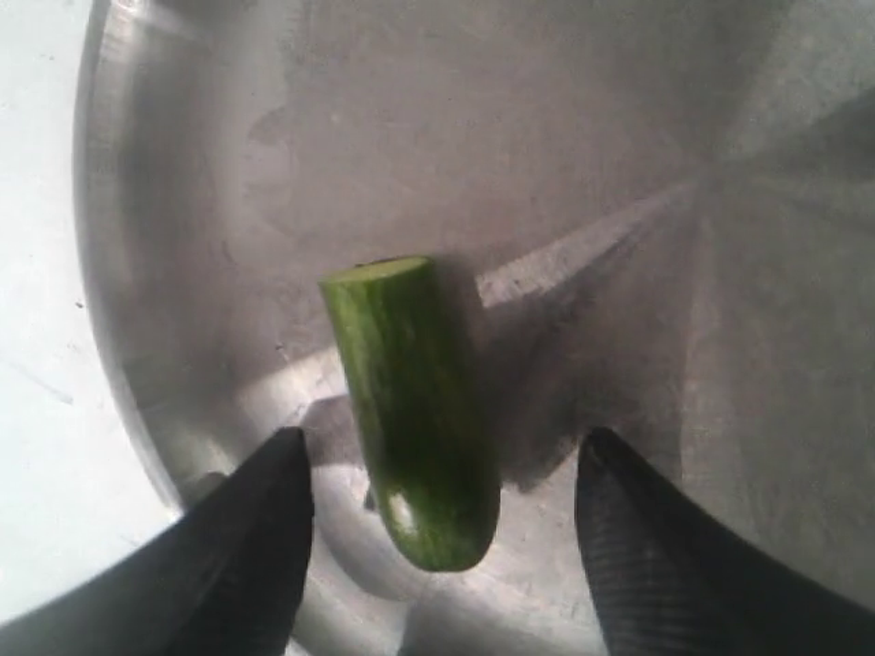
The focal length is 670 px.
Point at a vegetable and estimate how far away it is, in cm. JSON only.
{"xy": [417, 412], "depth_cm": 12.2}
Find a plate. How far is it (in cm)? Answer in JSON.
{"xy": [615, 205], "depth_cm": 14.4}
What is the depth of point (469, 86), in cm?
14.8
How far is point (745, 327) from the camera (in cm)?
14.1
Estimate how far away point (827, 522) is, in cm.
13.8
